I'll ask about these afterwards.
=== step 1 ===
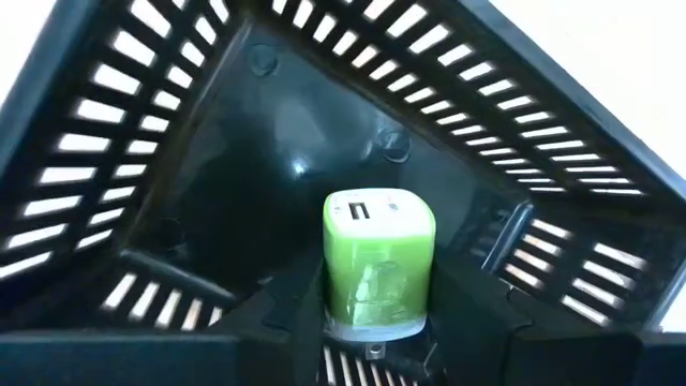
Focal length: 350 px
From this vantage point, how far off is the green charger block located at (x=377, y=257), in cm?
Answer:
approx. 8.4 cm
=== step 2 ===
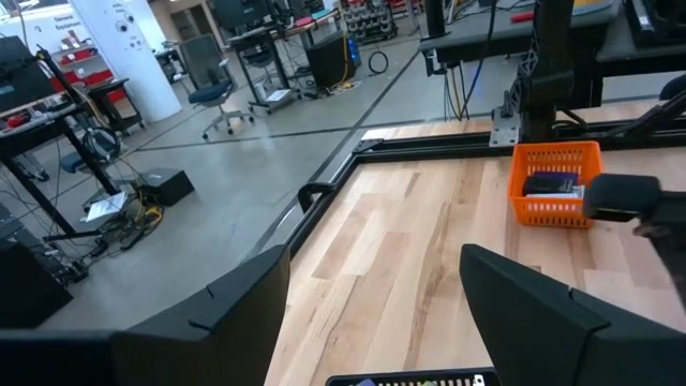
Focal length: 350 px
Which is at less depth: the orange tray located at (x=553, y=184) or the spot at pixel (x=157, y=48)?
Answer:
the orange tray located at (x=553, y=184)
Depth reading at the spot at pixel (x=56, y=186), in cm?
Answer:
approx. 379.0 cm
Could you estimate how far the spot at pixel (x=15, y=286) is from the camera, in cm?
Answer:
approx. 200.2 cm
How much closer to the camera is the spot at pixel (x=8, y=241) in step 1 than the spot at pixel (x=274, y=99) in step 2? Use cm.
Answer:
477.1 cm
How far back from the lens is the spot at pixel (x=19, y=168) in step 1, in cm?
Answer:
approx. 5.7 cm
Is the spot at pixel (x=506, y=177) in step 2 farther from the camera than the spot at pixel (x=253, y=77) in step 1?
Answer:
yep
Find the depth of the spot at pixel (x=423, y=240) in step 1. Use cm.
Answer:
approx. 8.4 cm
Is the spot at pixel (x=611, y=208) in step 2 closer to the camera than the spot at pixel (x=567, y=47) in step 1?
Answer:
nope
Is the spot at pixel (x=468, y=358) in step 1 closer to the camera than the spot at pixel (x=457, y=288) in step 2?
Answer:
yep
